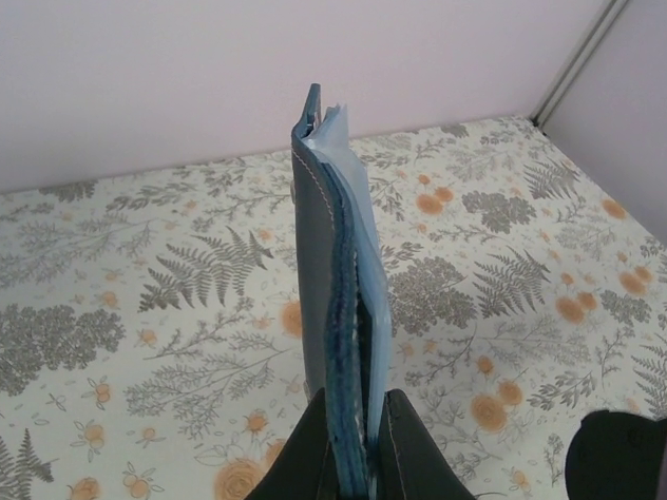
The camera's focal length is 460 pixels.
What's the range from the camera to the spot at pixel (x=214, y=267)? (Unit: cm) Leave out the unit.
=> 51.2
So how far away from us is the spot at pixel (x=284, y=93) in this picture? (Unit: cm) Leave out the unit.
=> 59.5
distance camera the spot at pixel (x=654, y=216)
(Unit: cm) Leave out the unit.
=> 80.5
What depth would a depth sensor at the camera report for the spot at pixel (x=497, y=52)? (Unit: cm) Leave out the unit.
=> 73.4
